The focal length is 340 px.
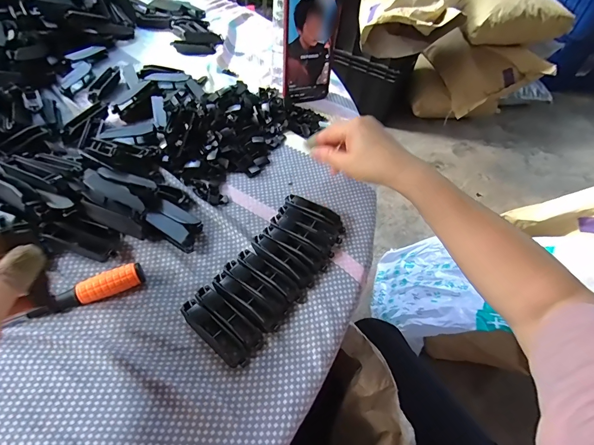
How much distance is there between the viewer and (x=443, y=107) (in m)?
1.905

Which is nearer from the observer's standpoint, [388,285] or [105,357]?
[105,357]

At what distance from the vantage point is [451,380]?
3.582 ft

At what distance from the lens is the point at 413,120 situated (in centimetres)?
198.5

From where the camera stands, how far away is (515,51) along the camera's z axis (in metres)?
1.730

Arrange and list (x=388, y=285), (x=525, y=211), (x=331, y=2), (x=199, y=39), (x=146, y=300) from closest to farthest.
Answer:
1. (x=146, y=300)
2. (x=331, y=2)
3. (x=199, y=39)
4. (x=525, y=211)
5. (x=388, y=285)

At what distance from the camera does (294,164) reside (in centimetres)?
45.2

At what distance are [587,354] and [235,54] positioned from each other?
25.28 inches

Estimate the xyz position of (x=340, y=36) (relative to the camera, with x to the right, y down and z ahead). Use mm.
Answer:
(219, -934, 1717)

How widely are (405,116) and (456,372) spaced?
1.447 m

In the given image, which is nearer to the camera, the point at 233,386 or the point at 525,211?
the point at 233,386

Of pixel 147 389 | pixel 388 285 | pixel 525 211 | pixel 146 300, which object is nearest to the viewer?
pixel 147 389

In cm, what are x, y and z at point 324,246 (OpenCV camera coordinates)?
(3.0, 2.6, 36.7)

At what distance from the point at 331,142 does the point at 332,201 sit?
0.072 m

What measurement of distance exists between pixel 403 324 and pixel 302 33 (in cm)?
82.2

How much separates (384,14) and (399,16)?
59mm

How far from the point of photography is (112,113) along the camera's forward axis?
47.8 centimetres

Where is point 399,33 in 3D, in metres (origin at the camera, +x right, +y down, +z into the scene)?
(0.437, -0.804, 1.460)

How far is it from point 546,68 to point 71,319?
223.5 cm

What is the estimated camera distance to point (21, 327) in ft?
0.963

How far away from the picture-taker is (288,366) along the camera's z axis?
295mm

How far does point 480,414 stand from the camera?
3.441ft

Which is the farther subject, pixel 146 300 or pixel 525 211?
pixel 525 211
